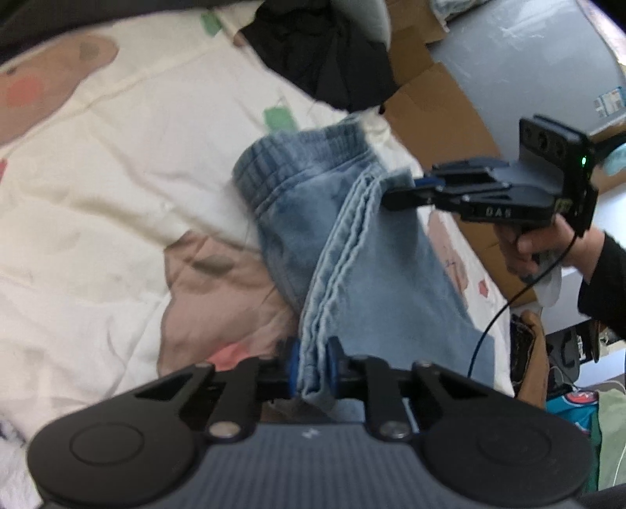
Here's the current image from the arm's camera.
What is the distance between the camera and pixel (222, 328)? 7.1 in, roughly.
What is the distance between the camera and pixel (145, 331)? 5.7 in, roughly.
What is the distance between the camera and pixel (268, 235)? 8.6 in, roughly.
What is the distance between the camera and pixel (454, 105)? 23.0 in, roughly.
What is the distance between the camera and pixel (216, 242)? 7.8 in, roughly.
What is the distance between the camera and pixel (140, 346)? 5.5 in, roughly.
